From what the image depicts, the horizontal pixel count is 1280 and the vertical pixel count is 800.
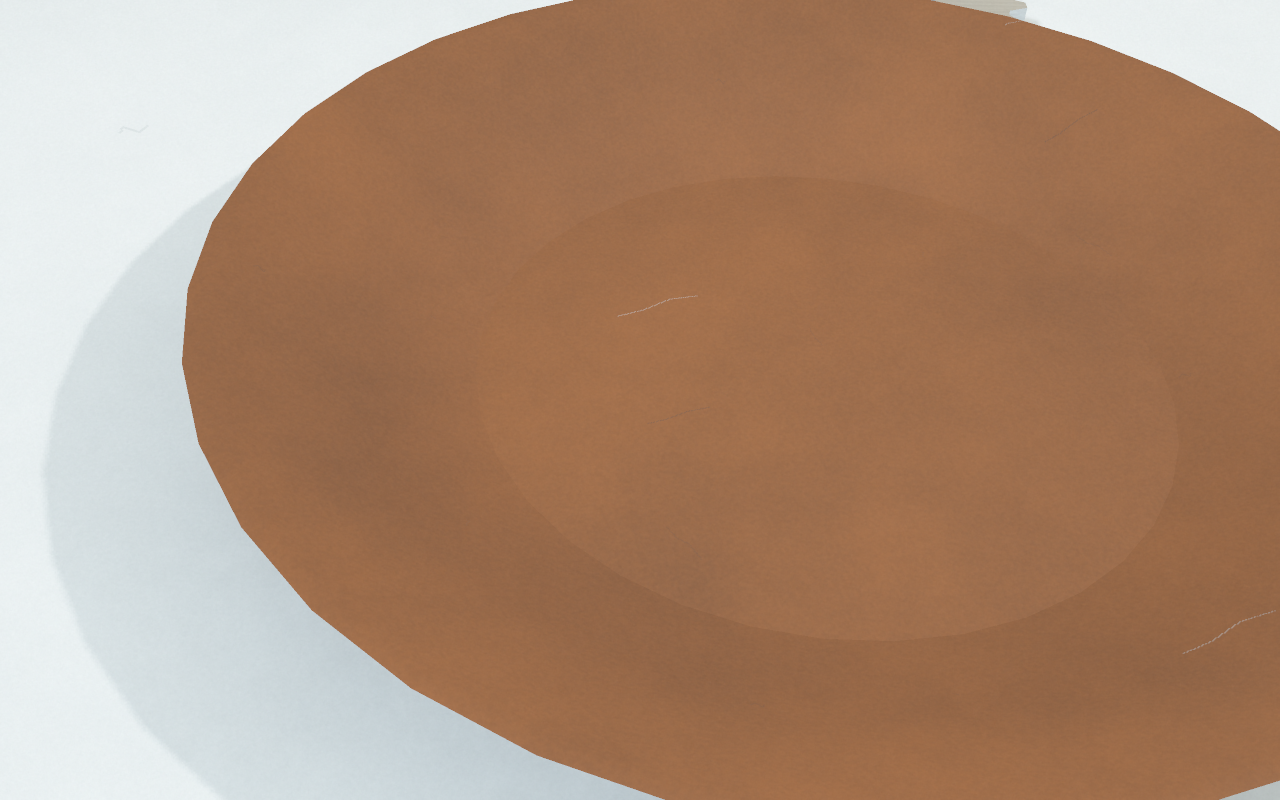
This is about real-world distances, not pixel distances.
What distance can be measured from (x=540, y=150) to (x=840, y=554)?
11.3 centimetres

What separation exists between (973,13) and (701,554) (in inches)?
6.11

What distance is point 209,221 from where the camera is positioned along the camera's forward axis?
0.302 m

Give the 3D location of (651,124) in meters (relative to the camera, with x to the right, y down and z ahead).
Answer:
(0.002, -0.057, 0.318)

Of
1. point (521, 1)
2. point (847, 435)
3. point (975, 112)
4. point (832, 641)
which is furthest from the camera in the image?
point (521, 1)

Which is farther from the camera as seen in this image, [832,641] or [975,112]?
[975,112]

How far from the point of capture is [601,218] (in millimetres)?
302

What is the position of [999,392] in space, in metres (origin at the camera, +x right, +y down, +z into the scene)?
(0.062, -0.001, 0.268)

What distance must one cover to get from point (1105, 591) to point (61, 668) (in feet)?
0.503

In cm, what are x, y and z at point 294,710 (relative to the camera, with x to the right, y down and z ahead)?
(-4.8, 4.3, 21.6)

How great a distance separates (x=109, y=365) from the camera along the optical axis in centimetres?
26.9

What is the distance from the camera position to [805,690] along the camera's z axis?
21.1 cm

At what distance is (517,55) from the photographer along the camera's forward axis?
0.315 meters

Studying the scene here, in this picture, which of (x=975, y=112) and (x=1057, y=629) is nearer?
(x=1057, y=629)

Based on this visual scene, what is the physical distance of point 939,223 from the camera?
0.306 meters

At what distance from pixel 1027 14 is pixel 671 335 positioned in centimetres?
16.3

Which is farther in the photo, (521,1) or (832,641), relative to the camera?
(521,1)

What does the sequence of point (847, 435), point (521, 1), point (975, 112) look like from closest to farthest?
point (847, 435) < point (975, 112) < point (521, 1)

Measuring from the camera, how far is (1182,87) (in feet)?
1.022

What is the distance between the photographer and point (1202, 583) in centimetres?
23.1

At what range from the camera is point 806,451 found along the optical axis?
0.255m

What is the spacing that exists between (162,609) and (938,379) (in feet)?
0.440

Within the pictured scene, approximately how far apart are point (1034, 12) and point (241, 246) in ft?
0.714
